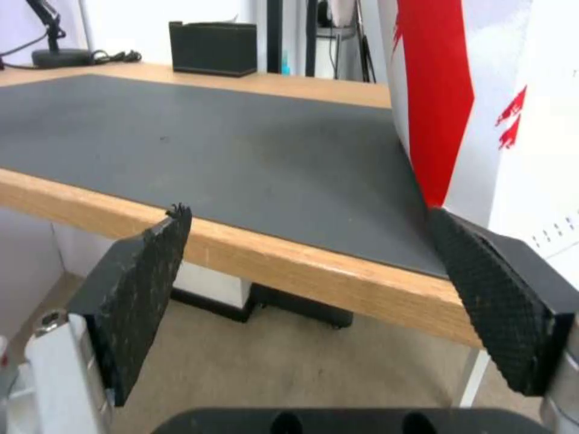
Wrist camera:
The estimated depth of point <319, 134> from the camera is forty-two centimetres.
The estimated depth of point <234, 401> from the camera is ninety-nine centimetres.
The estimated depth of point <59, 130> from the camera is forty-one centimetres.
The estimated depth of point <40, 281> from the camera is one hundred twenty-seven centimetres.
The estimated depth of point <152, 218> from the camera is twenty-seven centimetres.
